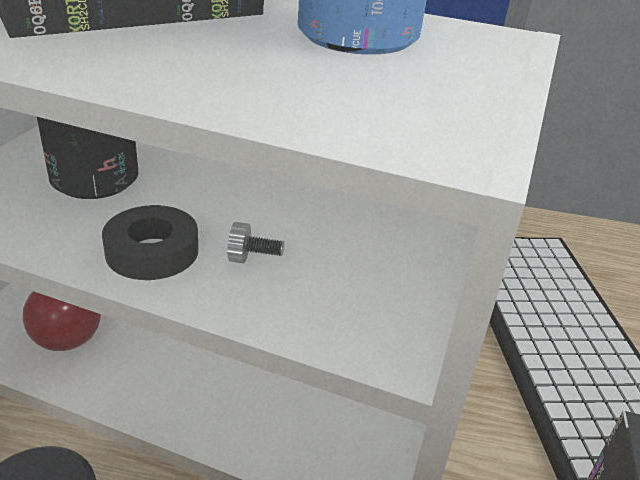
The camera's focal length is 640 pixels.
From the viewpoint of this photo, the spot at (583, 118) is 191.3 cm away.
The direct distance between the spot at (583, 118) and the bolt at (250, 244) works out to 171.5 cm.
The range offset of the spot at (509, 266) beyond the bolt at (250, 244) is 26.8 cm.
The depth of the spot at (19, 349) is 56.3 cm.
